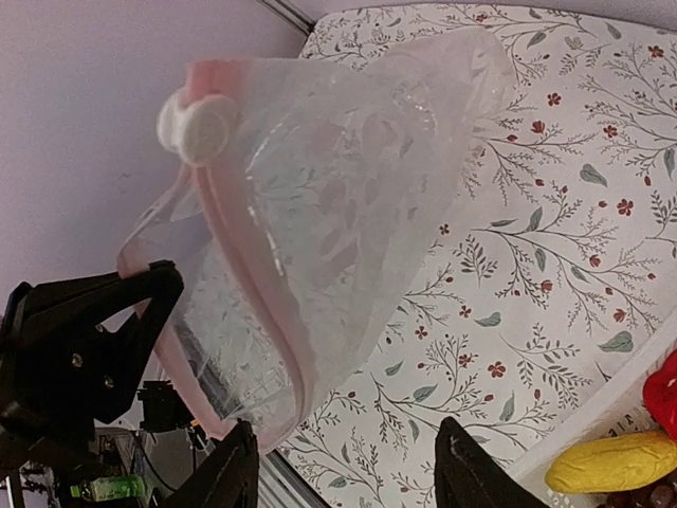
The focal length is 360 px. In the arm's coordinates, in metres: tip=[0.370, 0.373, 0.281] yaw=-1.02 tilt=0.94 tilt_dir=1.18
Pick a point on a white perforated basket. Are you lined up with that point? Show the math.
White perforated basket: at (615, 412)
Going straight down, the gripper lands at: (525, 365)
Offset right in the picture ~ 0.087 m
Offset up in the picture ~ -0.052 m
Picture right, in the arm's axes = (cos(yaw), sin(yaw)) = (cos(-1.02), sin(-1.02)) = (0.523, -0.852)
Picture up, in the arm's axes = (-sin(yaw), cos(yaw)) = (0.852, 0.523)
Move = offset right * picture right + offset up * picture up = 0.087 * (0.523, -0.852) + (-0.052) * (0.852, 0.523) = (0.001, -0.101) m
Target = tip + move = (0.370, 0.373) + (0.001, -0.101) = (0.371, 0.272) m
Length of the move = sqrt(0.001**2 + (-0.101)**2) = 0.101 m
Lined up (within 0.02 m)? 0.101 >= 0.02, so no
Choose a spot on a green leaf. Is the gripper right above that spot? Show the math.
Green leaf: at (590, 175)
Going straight down, the gripper lands at: (525, 365)
Offset right in the picture ~ 0.094 m
Offset up in the picture ~ 0.171 m
Picture right, in the arm's axes = (cos(yaw), sin(yaw)) = (cos(-1.02), sin(-1.02)) = (0.523, -0.852)
Picture up, in the arm's axes = (-sin(yaw), cos(yaw)) = (0.852, 0.523)
Move = offset right * picture right + offset up * picture up = 0.094 * (0.523, -0.852) + 0.171 * (0.852, 0.523) = (0.195, 0.009) m
Target = tip + move = (0.370, 0.373) + (0.195, 0.009) = (0.565, 0.382) m
Length of the move = sqrt(0.195**2 + 0.009**2) = 0.195 m
Lined up (within 0.02 m)? 0.195 >= 0.02, so no
